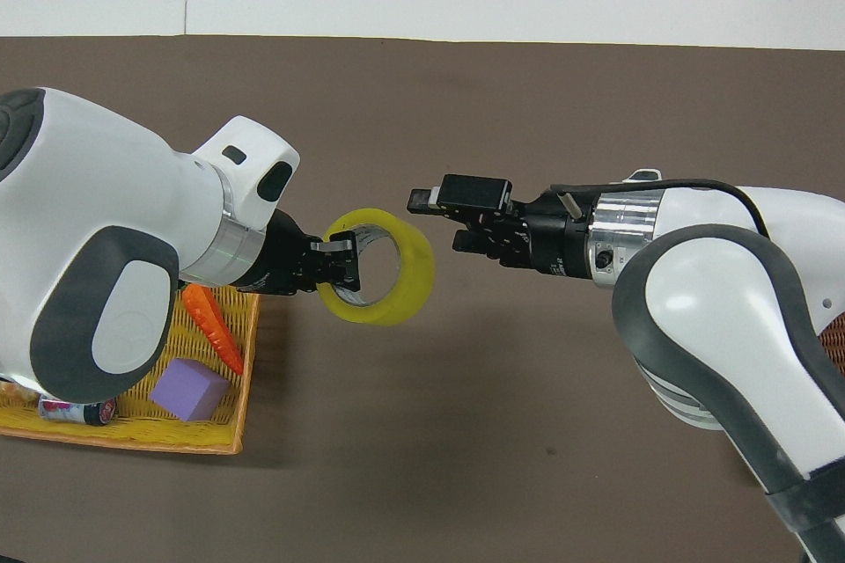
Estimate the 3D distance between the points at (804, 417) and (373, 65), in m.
0.769
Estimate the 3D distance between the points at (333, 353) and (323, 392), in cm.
5.7
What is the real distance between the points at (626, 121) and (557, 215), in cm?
47.9
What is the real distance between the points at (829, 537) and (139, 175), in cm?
41.3
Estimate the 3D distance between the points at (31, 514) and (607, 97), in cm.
99.4
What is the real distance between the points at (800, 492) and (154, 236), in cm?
38.4
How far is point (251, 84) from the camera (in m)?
0.882
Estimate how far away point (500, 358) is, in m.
0.847
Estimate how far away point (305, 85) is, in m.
0.882
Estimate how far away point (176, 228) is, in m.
0.390
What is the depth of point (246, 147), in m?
0.443
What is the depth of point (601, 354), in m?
0.847
